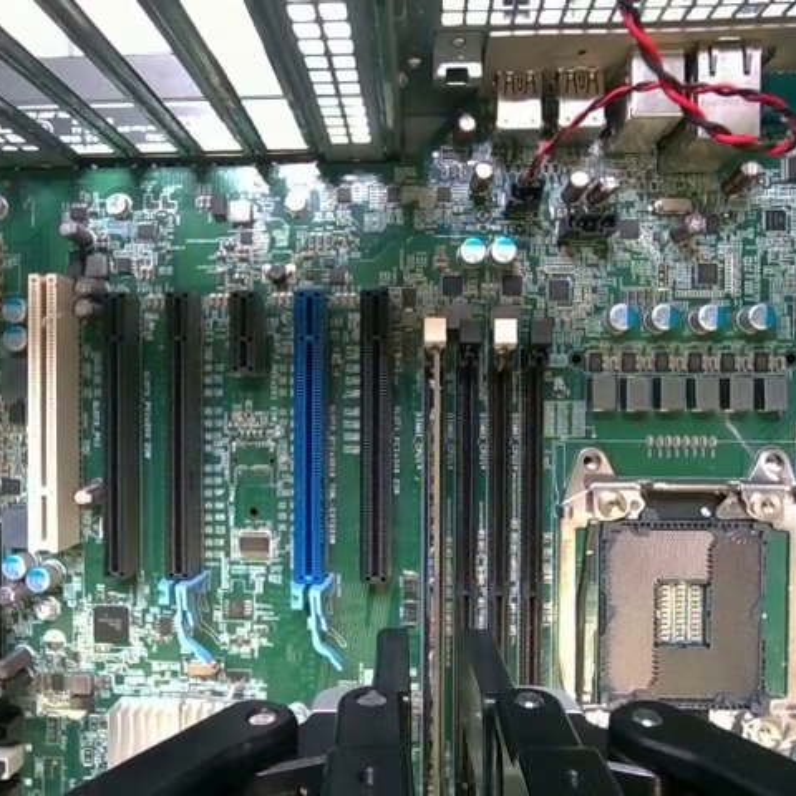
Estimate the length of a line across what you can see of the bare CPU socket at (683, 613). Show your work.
True span ≈ 4.9 cm
Edges: (601, 612), (761, 615)
Span in pixels = sqrt((761 - 601)^2 + (615 - 612)^2) = 160 px
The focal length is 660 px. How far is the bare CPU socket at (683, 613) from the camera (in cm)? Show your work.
Distance = focal length * true span / span in pixels = 660 * 4.9 / 160 = 20.2 cm
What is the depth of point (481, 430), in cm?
20.5
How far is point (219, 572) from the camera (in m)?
0.21
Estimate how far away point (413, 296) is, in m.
0.21
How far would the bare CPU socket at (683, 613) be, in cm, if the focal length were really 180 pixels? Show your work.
Distance = focal length * true span / span in pixels = 180 * 4.9 / 160 = 5.5 cm
